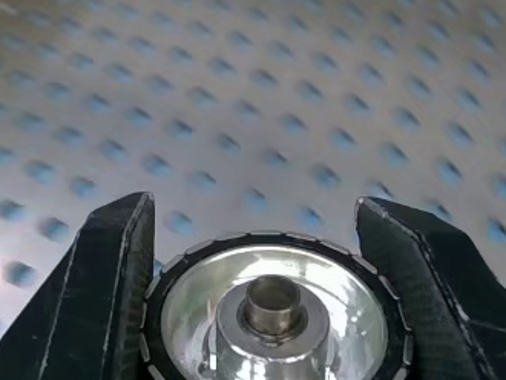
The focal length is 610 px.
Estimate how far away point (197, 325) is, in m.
0.081
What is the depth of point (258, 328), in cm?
7.5
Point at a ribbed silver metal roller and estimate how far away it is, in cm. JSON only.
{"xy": [278, 347], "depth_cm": 7.2}
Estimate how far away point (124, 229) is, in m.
0.080
